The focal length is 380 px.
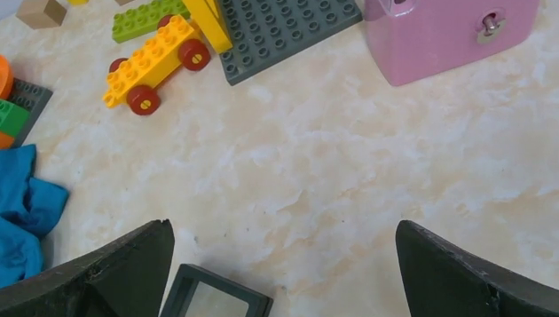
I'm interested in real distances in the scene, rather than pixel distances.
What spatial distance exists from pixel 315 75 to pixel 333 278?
0.165 meters

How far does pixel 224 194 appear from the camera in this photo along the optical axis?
1.019ft

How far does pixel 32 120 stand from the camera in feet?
1.407

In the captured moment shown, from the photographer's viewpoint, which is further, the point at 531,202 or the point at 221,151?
the point at 221,151

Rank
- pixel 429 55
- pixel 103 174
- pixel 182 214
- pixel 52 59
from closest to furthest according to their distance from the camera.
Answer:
pixel 429 55, pixel 182 214, pixel 103 174, pixel 52 59

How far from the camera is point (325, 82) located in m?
0.317

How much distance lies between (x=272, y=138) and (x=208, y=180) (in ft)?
0.212

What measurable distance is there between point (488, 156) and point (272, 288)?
17.1cm

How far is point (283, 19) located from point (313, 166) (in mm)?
144

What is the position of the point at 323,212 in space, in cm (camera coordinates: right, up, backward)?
(3.2, -3.9, -27.5)

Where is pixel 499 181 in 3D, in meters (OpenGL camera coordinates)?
(0.142, -0.015, -0.241)

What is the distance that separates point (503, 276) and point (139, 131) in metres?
0.342

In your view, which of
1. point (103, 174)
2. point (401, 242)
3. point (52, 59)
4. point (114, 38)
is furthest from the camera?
point (52, 59)

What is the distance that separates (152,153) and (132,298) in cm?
25.9

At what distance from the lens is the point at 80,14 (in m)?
0.480

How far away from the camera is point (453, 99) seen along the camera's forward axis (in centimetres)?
27.3

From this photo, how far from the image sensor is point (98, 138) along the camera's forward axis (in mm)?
387

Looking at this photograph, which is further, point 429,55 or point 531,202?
point 429,55

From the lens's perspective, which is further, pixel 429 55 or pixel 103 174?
pixel 103 174

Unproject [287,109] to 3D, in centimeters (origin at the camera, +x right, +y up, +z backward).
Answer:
(0.6, 4.0, -32.0)

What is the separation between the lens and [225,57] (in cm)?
35.6

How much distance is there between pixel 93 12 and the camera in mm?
472

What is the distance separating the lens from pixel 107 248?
109 mm
